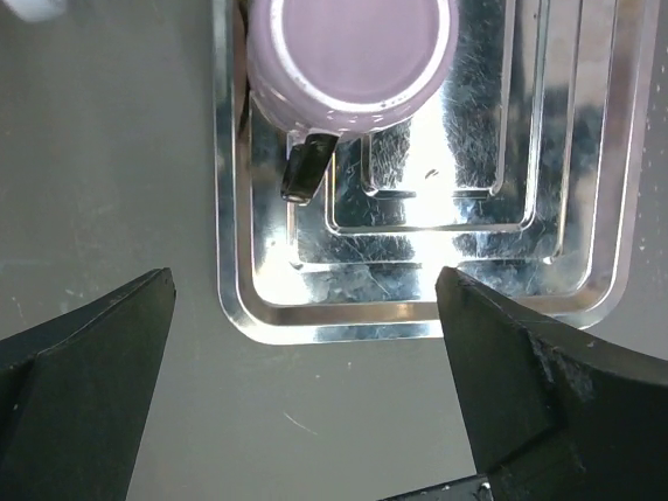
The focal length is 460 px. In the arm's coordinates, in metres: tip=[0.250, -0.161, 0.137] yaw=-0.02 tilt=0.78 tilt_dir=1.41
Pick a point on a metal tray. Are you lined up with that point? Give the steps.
Metal tray: pixel (508, 182)
Going straight down, the gripper lands at: (278, 233)
Error right in the image ≈ 0.142 m
Error up in the image ≈ 0.029 m
Image right, in the arm's axes = (cos(yaw), sin(yaw)) = (cos(-0.02), sin(-0.02)) = (1.000, -0.020)
Image up, in the arm's axes = (-sin(yaw), cos(yaw)) = (0.020, 1.000)
Move = error right × image right + error up × image up = 0.142 × (1.000, -0.020) + 0.029 × (0.020, 1.000) = (0.143, 0.026) m
Goal = tip + move = (0.250, -0.161) + (0.143, 0.026) = (0.393, -0.135) m
Length of the move = √(0.143² + 0.026²) = 0.145 m
Lined up (within 0.02 m)? 0.145 ≥ 0.02, so no
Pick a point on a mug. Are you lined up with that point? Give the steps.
Mug: pixel (353, 34)
Going straight down, the gripper lands at: (278, 233)
Error right in the image ≈ 0.023 m
Error up in the image ≈ 0.087 m
Image right, in the arm's axes = (cos(yaw), sin(yaw)) = (cos(-0.02), sin(-0.02)) = (1.000, -0.020)
Image up, in the arm's axes = (-sin(yaw), cos(yaw)) = (0.020, 1.000)
Move = error right × image right + error up × image up = 0.023 × (1.000, -0.020) + 0.087 × (0.020, 1.000) = (0.025, 0.087) m
Goal = tip + move = (0.250, -0.161) + (0.025, 0.087) = (0.275, -0.074) m
Length of the move = √(0.025² + 0.087²) = 0.091 m
Lined up (within 0.02 m)? 0.091 ≥ 0.02, so no
